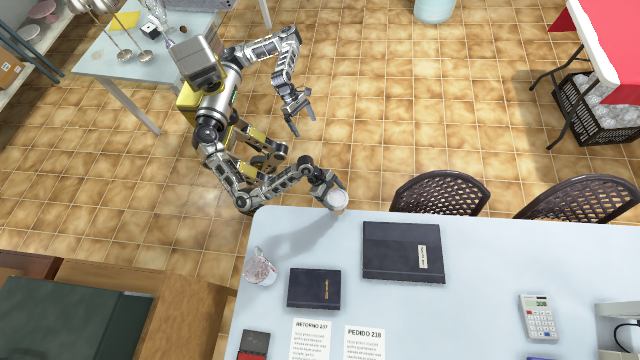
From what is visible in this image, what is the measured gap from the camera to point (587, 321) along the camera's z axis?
1014 millimetres

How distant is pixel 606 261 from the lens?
109.3cm

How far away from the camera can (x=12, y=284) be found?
804 millimetres

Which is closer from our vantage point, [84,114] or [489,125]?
[489,125]

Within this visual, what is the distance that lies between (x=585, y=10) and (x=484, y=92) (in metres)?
0.789

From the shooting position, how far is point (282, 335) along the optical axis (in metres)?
1.085

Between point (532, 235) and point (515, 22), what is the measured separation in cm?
256.8

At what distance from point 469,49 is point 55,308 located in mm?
3222

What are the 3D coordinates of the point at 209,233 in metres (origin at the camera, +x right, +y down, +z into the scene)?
(-0.809, 0.392, 2.083)

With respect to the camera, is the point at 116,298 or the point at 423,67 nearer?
the point at 116,298

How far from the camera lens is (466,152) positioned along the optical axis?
217.8 centimetres

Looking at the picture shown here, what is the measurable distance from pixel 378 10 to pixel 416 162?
1.862m

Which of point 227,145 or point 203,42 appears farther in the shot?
point 227,145

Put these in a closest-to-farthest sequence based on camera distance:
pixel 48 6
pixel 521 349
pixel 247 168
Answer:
pixel 521 349, pixel 247 168, pixel 48 6

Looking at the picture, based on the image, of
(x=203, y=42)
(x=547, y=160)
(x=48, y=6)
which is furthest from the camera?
(x=48, y=6)

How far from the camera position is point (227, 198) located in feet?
7.204

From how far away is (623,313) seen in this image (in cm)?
91.9

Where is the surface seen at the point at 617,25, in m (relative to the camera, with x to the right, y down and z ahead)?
(1.693, -0.879, 1.619)

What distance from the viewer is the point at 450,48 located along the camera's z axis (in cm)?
267.3

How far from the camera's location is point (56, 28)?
296.7 cm

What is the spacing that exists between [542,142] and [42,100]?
15.050ft

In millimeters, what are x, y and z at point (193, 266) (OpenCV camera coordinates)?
(-883, 604, 1986)

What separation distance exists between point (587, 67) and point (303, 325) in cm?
309.7
